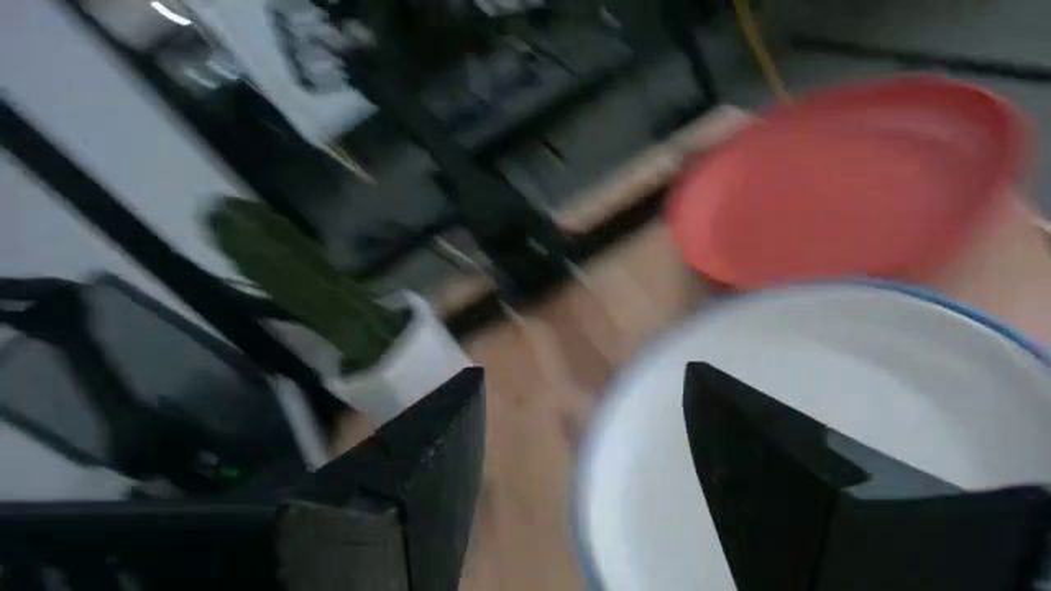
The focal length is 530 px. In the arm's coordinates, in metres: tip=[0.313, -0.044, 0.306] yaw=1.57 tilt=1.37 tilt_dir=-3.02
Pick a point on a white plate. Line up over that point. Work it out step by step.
White plate: at (887, 370)
Spot straight below the gripper: below the picture
Offset right in the picture ≈ 0.088 m
Offset up in the picture ≈ 0.103 m
Picture right, in the arm's axes = (cos(yaw), sin(yaw)) = (cos(1.57), sin(1.57)) = (0.001, 1.000)
Picture up, in the arm's axes = (-sin(yaw), cos(yaw)) = (-1.000, 0.001)
Move = offset right × picture right + offset up × picture up = 0.088 × (0.001, 1.000) + 0.103 × (-1.000, 0.001) = (-0.103, 0.088) m
New position = tip + move = (0.313, -0.044) + (-0.103, 0.088) = (0.210, 0.044) m
Distance to move = √((-0.103)² + 0.088²) = 0.135 m
Lined up to begin with (within 0.02 m)? 0.135 ≥ 0.02, so no
